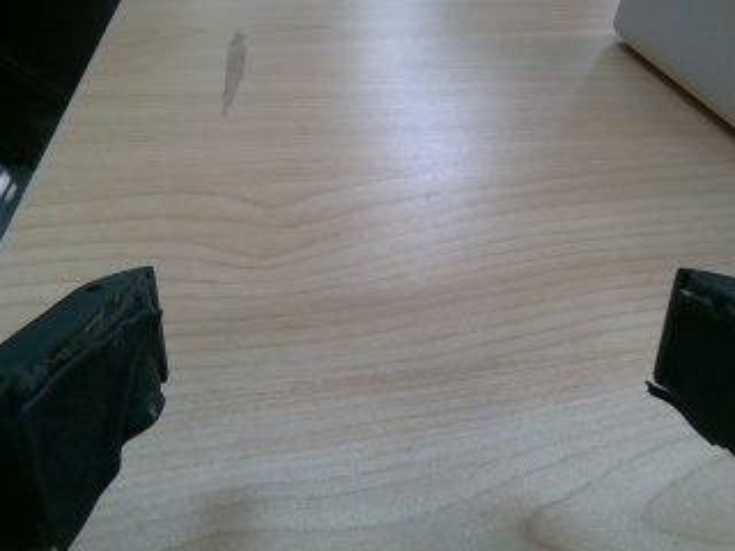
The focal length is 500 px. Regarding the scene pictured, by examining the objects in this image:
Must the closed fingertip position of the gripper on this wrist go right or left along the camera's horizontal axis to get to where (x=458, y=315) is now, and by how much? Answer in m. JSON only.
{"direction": "right", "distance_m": 0.020}

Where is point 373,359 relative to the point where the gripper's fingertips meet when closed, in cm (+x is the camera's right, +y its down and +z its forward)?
(-0.6, 2.1, 2.8)

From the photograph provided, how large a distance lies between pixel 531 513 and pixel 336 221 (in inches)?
4.27

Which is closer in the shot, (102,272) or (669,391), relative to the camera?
(669,391)

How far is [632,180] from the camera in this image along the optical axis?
20.3 cm

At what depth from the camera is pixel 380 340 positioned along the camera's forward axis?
0.14m

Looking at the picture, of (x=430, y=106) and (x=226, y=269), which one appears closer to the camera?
(x=226, y=269)

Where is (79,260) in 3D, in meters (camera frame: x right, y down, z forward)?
(-0.093, -0.005, 0.158)

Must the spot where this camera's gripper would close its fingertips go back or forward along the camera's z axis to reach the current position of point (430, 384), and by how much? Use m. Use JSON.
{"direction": "forward", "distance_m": 0.023}

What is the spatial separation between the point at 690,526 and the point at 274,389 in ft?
0.34

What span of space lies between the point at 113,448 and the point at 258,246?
3.87 inches

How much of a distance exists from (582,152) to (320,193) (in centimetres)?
11.5

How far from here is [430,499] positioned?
115mm

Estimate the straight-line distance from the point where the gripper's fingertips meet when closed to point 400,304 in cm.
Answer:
4.2

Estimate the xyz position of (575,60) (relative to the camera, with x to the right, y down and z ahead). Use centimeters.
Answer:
(11.4, -11.8, 27.4)

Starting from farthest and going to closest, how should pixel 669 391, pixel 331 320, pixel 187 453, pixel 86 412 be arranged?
pixel 331 320, pixel 187 453, pixel 669 391, pixel 86 412

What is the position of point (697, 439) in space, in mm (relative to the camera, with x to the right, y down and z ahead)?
(84, 42, 128)

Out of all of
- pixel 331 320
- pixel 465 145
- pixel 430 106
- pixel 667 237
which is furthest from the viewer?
pixel 430 106

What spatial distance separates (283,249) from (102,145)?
98 millimetres

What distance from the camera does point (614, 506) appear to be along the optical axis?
0.12m

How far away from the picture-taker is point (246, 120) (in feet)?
0.72

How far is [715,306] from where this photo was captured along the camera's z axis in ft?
0.26

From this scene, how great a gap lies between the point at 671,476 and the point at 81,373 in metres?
0.13

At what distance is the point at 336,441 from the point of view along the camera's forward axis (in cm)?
12.3

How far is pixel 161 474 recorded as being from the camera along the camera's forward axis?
115 mm

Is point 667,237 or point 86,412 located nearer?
point 86,412

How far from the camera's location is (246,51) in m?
0.26
